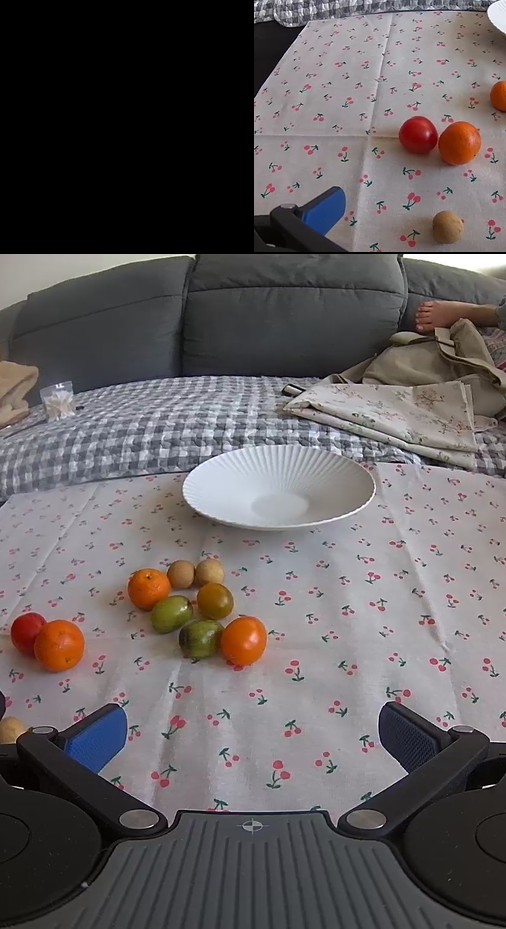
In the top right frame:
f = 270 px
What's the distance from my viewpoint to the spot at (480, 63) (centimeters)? Roughly 35.6 cm.
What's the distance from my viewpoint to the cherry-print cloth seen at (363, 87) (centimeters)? Roughly 35.7 cm.
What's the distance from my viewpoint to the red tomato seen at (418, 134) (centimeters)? Roughly 25.5 cm.
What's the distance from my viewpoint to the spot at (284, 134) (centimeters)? Roughly 32.0 cm.
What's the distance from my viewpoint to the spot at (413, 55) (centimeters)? Roughly 39.5 cm.
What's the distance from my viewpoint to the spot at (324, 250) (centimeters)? Roughly 7.1 cm.
